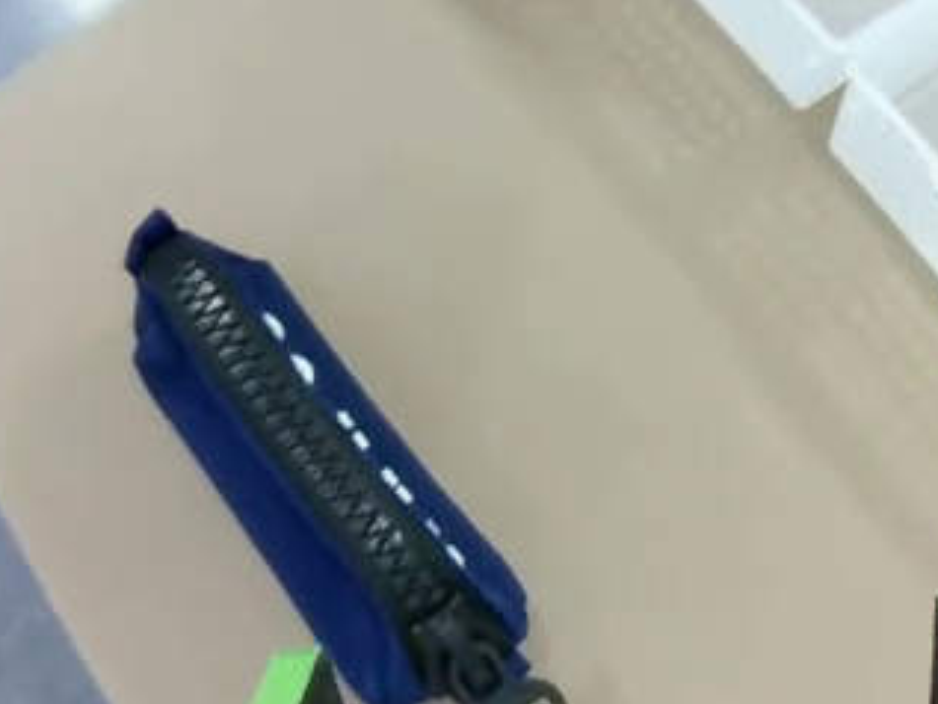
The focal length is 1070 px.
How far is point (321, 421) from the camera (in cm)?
36.8
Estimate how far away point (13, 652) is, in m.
1.257
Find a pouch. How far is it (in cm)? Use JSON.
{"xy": [332, 477], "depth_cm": 36.2}
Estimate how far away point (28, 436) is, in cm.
45.2
